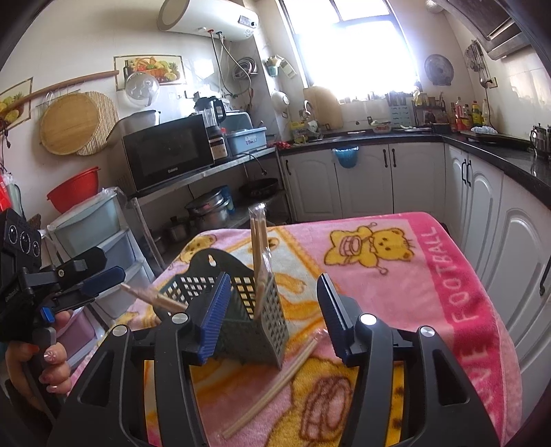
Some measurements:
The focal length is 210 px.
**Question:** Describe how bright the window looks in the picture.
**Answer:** Very bright, overexposed

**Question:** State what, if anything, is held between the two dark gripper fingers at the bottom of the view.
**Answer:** Nothing

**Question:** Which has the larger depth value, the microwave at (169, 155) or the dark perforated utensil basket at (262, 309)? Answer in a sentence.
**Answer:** The microwave is more distant.

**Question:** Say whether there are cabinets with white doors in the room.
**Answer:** Yes, there are white-doored cabinets.

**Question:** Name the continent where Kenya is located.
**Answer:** Africa

